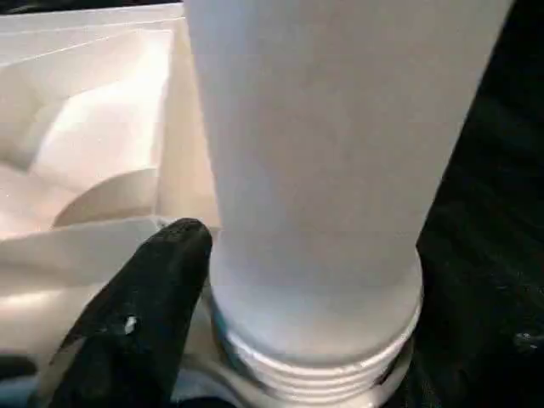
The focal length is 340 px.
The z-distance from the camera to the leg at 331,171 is 46mm.
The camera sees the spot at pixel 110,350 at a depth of 56mm.
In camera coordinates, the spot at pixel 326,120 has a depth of 42mm.
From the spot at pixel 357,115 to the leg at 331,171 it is 8mm.
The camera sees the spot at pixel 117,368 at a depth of 56mm.
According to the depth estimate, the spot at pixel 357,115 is 41mm from the camera.
